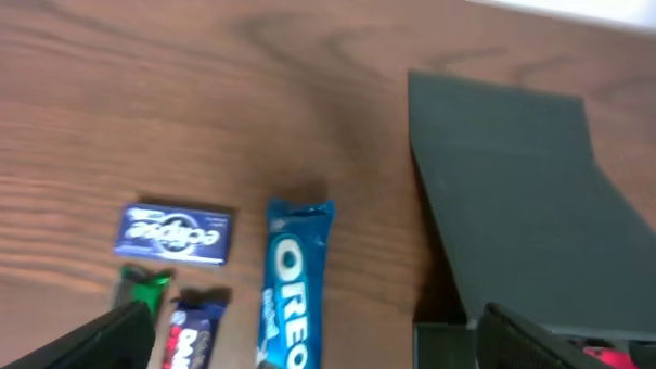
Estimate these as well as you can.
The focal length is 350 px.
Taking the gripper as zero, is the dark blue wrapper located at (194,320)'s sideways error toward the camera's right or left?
left

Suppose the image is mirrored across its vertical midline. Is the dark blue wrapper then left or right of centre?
right

